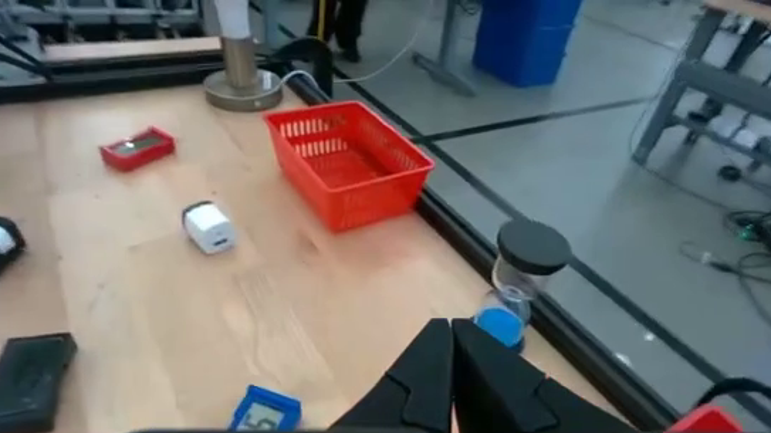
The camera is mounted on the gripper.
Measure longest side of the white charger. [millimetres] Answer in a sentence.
Tip to tip, the white charger measures about 46mm.

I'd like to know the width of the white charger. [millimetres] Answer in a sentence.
In reality, the white charger is 32mm wide.

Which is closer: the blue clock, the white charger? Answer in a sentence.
Between the blue clock and the white charger, the one more in the foreground is the blue clock.

